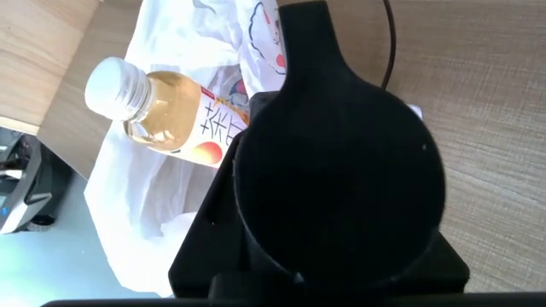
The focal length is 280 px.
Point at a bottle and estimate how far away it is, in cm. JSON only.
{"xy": [162, 115], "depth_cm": 20.5}
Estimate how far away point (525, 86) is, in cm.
22.9
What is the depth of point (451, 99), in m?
0.250
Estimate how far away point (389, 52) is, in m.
0.288
